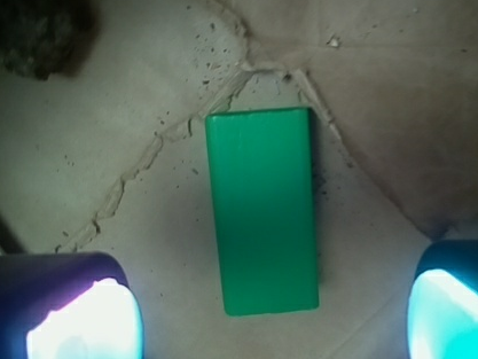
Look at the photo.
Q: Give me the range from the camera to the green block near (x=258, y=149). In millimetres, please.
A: 107 mm.
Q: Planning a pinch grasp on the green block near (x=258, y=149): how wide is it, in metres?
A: 0.028 m.
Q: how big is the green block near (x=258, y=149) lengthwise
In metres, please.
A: 0.059 m.
